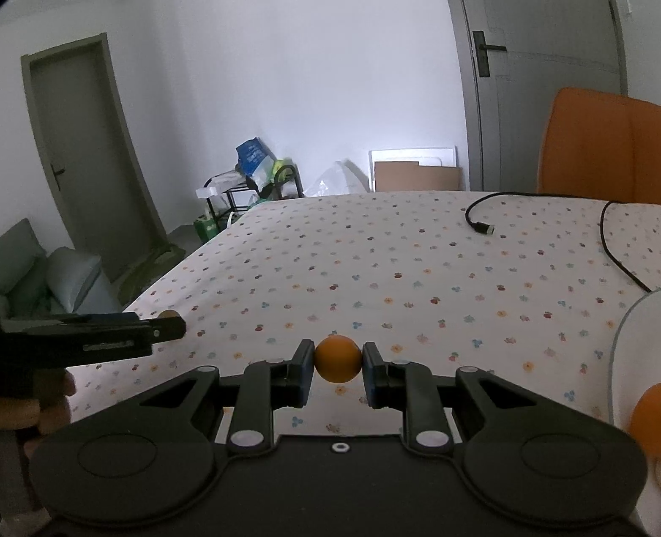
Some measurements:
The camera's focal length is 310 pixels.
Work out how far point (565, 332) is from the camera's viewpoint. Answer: 6.7 in
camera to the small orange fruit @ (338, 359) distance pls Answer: 4.9 in
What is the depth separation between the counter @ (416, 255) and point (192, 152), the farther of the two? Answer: 70.2 in
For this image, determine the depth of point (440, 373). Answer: 7.0 in
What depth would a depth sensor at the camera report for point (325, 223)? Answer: 15.6 in
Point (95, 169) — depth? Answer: 73.4 in
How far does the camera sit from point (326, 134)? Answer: 64.8 in
